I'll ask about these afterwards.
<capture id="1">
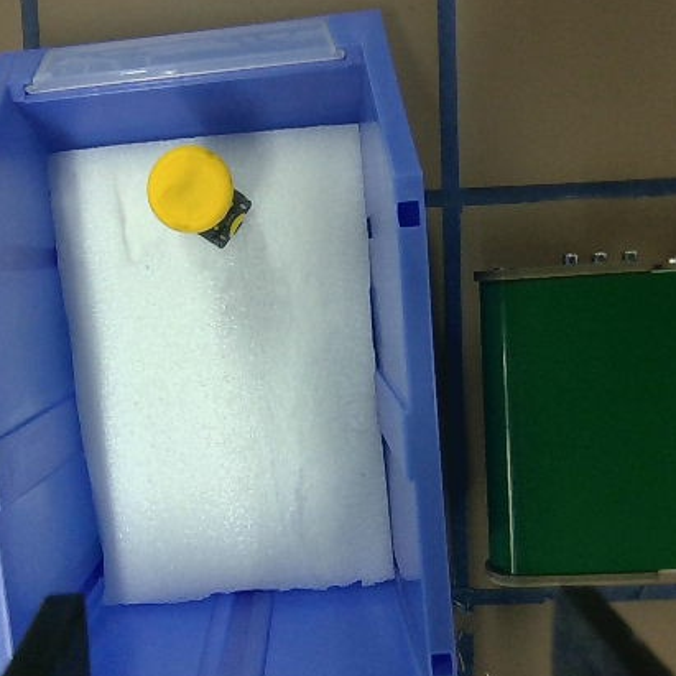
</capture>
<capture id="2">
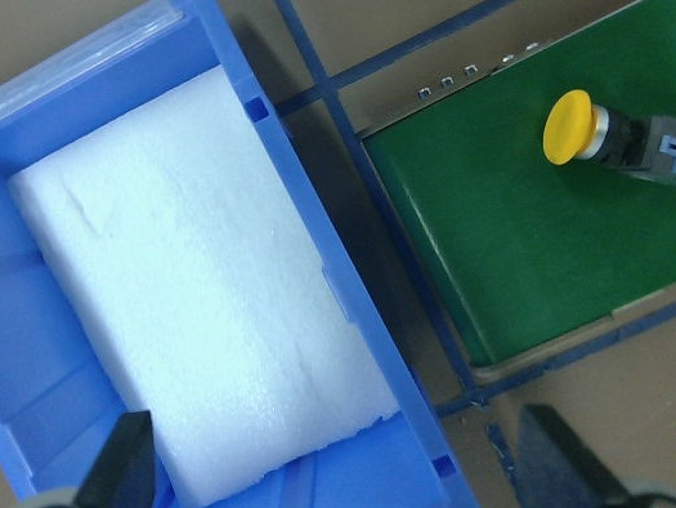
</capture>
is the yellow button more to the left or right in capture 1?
Left.
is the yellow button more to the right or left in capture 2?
Right.
